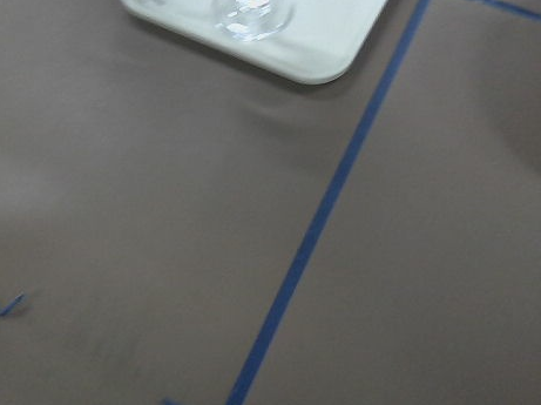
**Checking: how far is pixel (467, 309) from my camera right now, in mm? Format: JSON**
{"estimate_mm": 369}

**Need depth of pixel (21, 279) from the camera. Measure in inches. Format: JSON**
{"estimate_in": 15.0}

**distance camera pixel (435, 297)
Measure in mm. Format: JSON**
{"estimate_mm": 372}

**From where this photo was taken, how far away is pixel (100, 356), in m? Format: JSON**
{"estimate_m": 0.360}

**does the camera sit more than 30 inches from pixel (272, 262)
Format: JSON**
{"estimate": false}

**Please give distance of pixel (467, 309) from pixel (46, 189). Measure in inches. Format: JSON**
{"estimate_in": 12.4}

